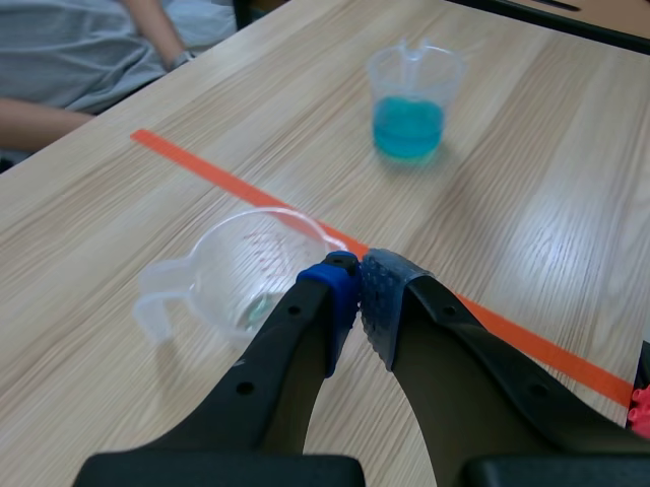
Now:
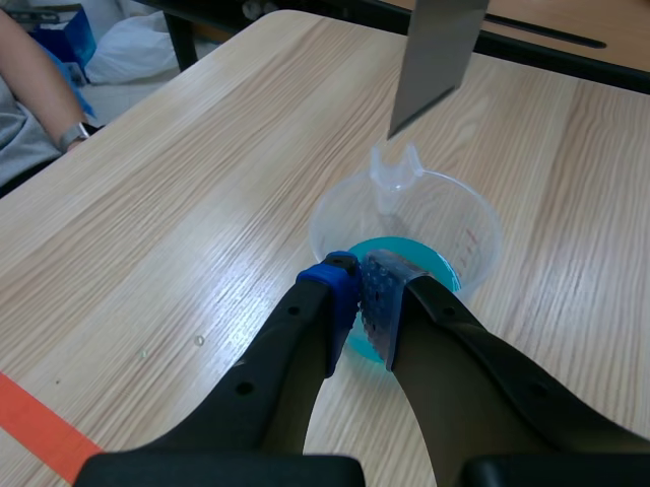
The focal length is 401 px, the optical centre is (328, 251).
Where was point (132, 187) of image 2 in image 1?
[244, 74]
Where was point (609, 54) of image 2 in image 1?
[582, 15]
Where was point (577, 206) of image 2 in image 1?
[530, 101]
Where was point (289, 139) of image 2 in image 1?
[345, 55]
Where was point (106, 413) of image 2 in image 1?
[242, 171]
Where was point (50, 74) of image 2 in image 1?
[163, 17]
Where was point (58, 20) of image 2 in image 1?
out of view
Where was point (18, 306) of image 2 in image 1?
[186, 126]
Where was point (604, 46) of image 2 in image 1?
[579, 10]
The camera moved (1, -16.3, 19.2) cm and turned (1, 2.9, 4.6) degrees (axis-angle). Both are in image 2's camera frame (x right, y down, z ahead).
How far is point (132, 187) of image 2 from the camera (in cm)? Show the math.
In image 1: (244, 74)
Lens distortion: small
Without the rotation = (244, 74) rotated by (-1, -2.9, -4.6) degrees = (209, 88)
Disparity in y = 88 - 187 = -99 px
Pixels from centre = 88 - 251 = -163 px
Depth = (focal length * move down - pixels from centre * move ahead) / disparity = (401 * (-16.3) - (-163) * 19.2) / (-99) = (-6536.3 - (-3129.6)) / (-99) = -3406.7 / (-99) = 34.4 cm
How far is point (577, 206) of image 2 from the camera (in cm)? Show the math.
In image 1: (530, 101)
Lens distortion: small
Without the rotation = (530, 101) rotated by (-1, -2.9, -4.6) degrees = (492, 98)
Disparity in y = 98 - 206 = -108 px
Pixels from centre = 98 - 251 = -153 px
Depth = (focal length * move down - pixels from centre * move ahead) / disparity = (401 * (-16.3) - (-153) * 19.2) / (-108) = (-6536.3 - (-2937.6)) / (-108) = -3598.7 / (-108) = 33.3 cm
